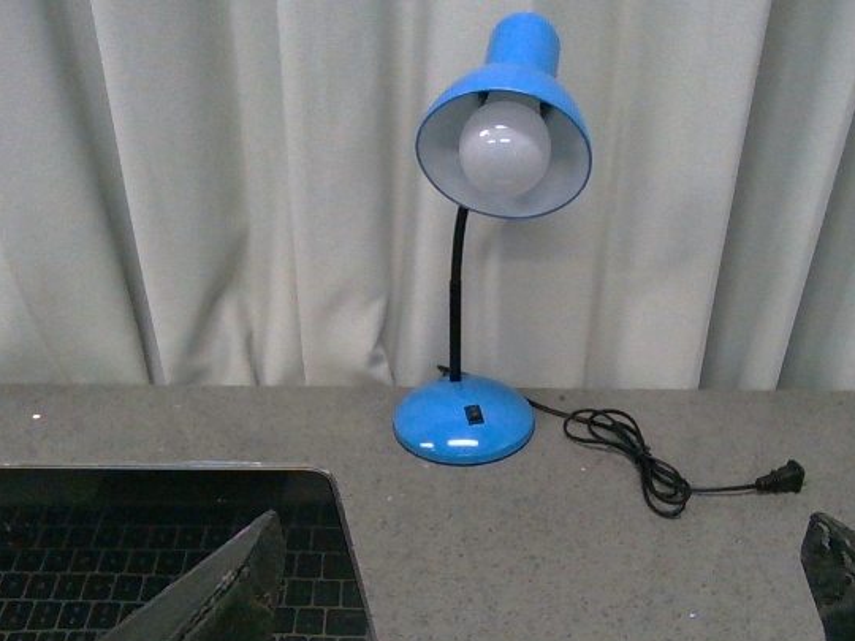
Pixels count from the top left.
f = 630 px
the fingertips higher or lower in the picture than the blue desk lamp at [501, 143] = lower
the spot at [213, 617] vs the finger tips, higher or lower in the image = lower
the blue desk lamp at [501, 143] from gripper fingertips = 33.3 cm
